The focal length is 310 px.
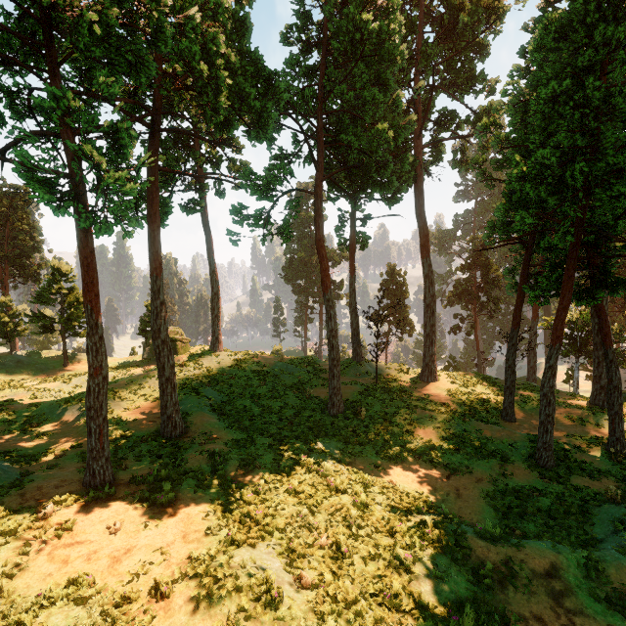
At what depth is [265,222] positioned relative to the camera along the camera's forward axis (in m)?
18.7

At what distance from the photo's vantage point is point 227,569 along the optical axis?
6.86m

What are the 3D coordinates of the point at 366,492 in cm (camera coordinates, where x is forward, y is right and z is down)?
(1216, 207, 698)

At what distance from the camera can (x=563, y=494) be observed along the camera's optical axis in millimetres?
13445

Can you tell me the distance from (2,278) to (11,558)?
5061cm

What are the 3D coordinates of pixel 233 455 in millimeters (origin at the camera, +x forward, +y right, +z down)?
(13016, -3315, 5918)

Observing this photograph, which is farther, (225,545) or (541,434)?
(541,434)

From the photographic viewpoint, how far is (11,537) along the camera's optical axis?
792 centimetres

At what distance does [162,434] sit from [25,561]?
294 inches

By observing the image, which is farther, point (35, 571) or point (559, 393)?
point (559, 393)

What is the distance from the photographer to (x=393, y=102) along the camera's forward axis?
17297 mm

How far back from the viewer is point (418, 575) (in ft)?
25.4

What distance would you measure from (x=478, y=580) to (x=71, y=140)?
17.2 meters

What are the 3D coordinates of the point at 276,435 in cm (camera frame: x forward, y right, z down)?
(1576, -185, 618)

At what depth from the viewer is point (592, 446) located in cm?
1792

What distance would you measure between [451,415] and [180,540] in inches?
659

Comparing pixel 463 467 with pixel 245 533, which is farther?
pixel 463 467

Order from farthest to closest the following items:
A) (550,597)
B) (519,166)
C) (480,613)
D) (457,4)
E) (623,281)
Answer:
(457,4), (623,281), (519,166), (550,597), (480,613)

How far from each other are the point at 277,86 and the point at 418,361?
68.7m

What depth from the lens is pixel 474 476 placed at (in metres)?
14.9

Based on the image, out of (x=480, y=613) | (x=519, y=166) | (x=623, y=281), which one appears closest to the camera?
(x=480, y=613)

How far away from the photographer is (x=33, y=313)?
3166 cm

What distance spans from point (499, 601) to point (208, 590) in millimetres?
7002
